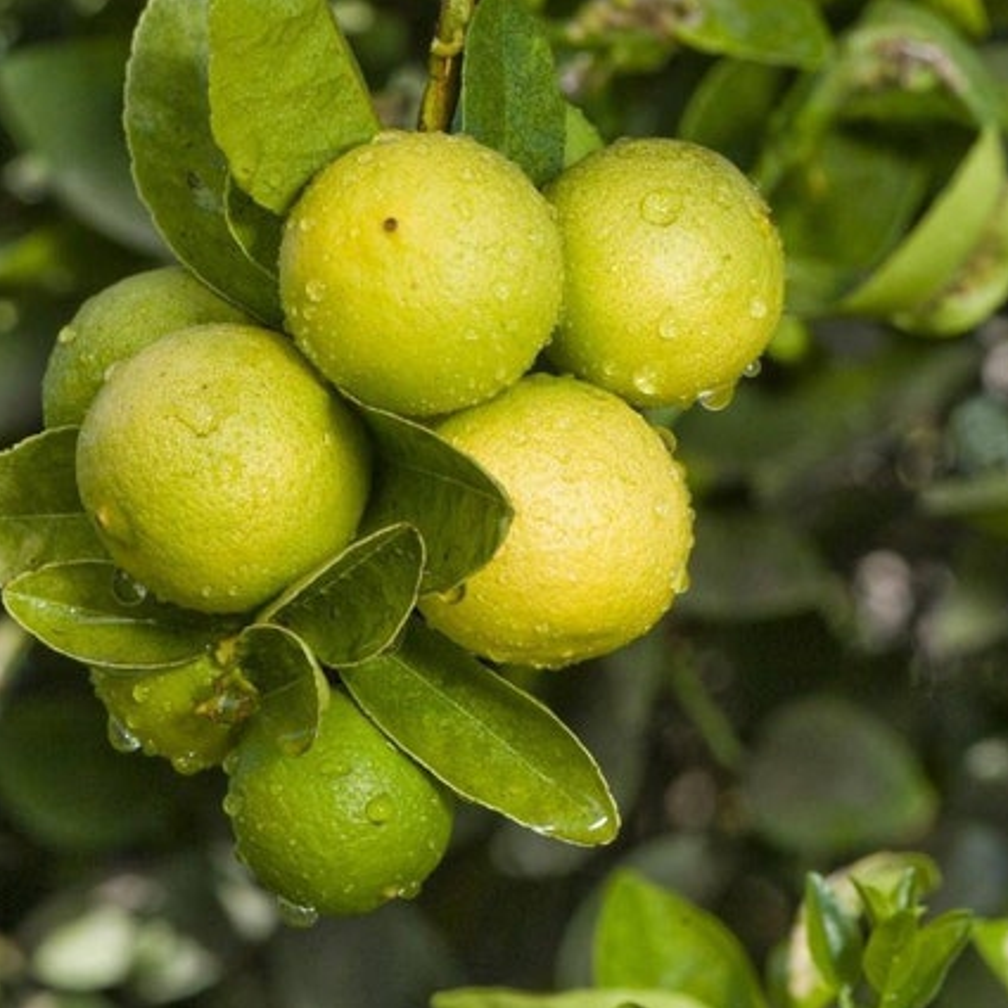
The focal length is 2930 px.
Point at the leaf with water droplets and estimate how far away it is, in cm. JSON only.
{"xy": [485, 738], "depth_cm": 48.0}
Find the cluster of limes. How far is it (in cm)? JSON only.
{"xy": [451, 359], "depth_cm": 46.1}
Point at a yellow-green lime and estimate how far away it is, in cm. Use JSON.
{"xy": [221, 466], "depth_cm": 46.2}
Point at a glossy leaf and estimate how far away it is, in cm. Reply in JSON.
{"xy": [276, 39], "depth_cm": 46.9}
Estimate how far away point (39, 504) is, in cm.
50.4
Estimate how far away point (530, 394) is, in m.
0.480
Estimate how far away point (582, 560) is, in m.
0.467
